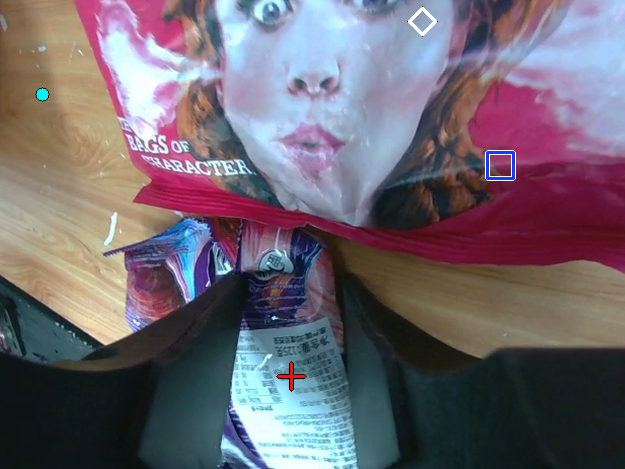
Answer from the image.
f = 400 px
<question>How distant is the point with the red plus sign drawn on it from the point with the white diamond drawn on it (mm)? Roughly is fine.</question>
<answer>112 millimetres.</answer>
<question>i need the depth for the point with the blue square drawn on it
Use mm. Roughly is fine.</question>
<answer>79 millimetres.</answer>
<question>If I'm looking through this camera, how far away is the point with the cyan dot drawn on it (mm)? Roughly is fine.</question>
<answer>231 millimetres.</answer>
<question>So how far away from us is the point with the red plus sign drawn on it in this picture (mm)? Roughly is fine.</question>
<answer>136 millimetres.</answer>
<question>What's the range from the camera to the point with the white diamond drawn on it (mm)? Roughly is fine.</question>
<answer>77 millimetres.</answer>
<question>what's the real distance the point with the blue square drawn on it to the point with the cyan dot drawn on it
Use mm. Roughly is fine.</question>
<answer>260 millimetres.</answer>
